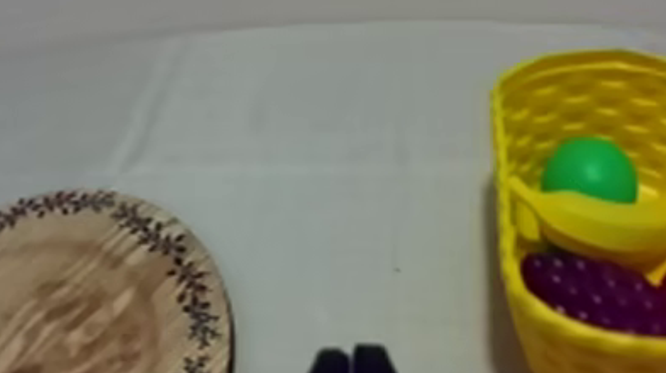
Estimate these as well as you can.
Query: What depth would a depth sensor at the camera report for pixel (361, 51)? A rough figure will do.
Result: 609 mm
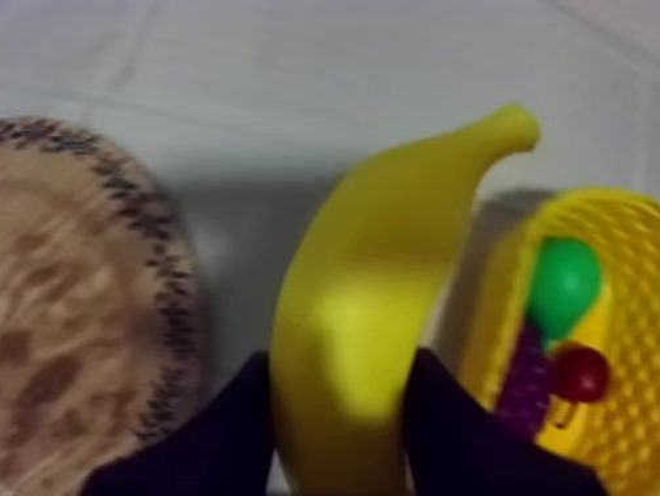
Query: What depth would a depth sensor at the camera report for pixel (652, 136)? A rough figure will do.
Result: 410 mm
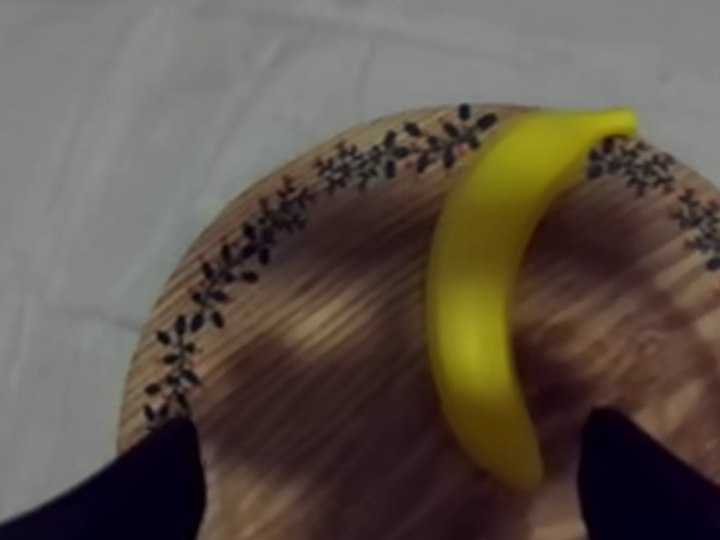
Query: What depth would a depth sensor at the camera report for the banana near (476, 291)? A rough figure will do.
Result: 224 mm
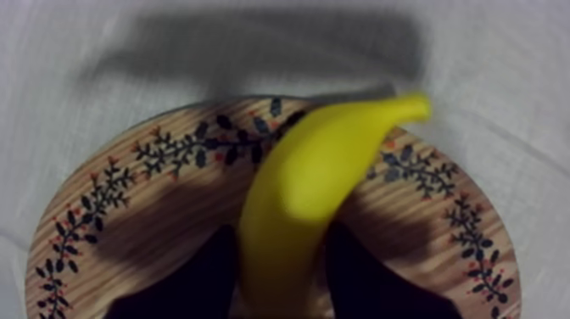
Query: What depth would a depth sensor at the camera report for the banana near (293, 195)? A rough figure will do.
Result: 114 mm
